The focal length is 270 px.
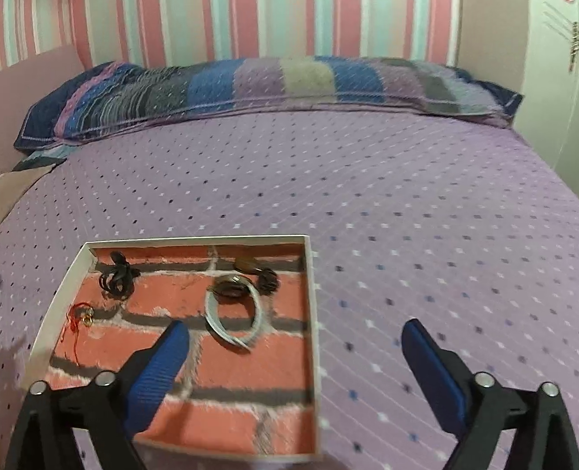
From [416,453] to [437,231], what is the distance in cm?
30.8

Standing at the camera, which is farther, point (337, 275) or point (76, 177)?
point (76, 177)

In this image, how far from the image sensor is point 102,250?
0.34 m

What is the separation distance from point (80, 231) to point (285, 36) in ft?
4.33

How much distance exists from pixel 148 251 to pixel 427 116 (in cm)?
93.9

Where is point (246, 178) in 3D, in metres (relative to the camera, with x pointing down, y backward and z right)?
(-0.103, -0.485, -0.079)

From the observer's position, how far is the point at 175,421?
0.625 feet

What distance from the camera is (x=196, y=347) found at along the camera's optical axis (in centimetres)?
25.1

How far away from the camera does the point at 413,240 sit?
1.173 feet

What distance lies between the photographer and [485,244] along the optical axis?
0.34 m

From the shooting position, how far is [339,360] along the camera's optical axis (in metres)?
0.24

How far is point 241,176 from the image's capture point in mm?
492

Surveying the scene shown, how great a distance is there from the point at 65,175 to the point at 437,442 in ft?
3.29

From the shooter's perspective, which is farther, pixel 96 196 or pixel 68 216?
pixel 96 196

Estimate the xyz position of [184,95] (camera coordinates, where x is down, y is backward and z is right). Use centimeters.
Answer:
(-47.5, -78.9, -35.4)

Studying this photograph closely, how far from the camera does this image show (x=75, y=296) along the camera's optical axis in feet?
0.95

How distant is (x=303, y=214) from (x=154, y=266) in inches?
8.88

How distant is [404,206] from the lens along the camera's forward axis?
1.359 feet

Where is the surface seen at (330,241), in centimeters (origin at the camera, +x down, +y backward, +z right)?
(0.8, -36.1, 5.4)

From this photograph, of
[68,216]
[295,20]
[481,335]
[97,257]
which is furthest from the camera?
[295,20]

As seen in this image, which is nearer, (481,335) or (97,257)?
(481,335)

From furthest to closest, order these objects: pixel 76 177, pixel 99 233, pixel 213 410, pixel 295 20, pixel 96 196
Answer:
pixel 295 20 → pixel 76 177 → pixel 96 196 → pixel 99 233 → pixel 213 410

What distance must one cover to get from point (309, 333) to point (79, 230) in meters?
0.47
